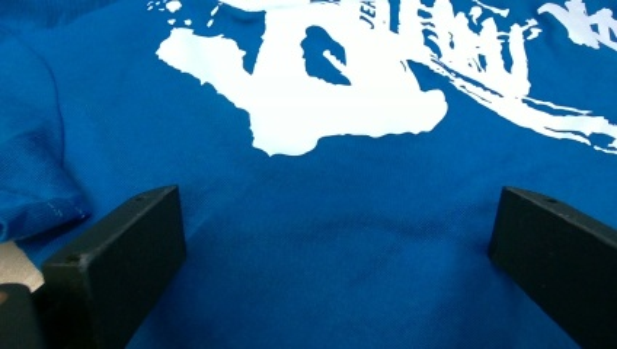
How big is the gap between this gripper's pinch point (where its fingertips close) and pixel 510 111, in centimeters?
7.1

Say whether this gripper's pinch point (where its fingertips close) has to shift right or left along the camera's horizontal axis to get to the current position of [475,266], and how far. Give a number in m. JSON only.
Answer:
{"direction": "right", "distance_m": 0.037}

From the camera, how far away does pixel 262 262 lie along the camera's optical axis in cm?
8.5

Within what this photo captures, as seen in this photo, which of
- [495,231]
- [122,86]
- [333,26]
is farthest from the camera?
[333,26]

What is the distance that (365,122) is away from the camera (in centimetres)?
10.3

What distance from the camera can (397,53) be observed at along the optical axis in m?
0.134

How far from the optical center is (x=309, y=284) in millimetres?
84

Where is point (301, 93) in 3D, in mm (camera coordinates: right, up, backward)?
(-2, 28, -109)

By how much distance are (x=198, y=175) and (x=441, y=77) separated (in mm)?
97

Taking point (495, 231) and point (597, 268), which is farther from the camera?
point (495, 231)

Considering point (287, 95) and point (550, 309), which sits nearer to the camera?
point (550, 309)

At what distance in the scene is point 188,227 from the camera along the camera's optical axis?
0.089 meters

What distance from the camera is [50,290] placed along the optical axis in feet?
0.177

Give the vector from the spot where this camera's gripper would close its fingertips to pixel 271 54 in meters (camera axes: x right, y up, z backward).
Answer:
(-0.024, 0.053, -0.006)

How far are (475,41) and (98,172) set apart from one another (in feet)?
0.507

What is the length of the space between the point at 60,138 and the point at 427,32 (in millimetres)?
147

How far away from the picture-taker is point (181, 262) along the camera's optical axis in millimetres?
83

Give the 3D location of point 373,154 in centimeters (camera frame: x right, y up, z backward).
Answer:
(2.0, 0.6, -9.7)

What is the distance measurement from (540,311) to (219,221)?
0.091m

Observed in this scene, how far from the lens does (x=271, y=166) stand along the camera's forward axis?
95 millimetres

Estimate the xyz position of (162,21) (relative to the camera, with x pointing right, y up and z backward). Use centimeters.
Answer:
(-5.9, 6.2, -12.6)

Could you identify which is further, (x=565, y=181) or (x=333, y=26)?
(x=333, y=26)

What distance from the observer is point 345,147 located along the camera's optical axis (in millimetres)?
98

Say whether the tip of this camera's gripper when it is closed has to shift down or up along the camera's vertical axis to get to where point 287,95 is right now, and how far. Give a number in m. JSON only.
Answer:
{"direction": "up", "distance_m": 0.035}

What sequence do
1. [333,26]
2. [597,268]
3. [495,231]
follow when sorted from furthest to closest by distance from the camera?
[333,26] → [495,231] → [597,268]

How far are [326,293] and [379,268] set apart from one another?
0.016m

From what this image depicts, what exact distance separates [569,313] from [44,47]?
182 millimetres
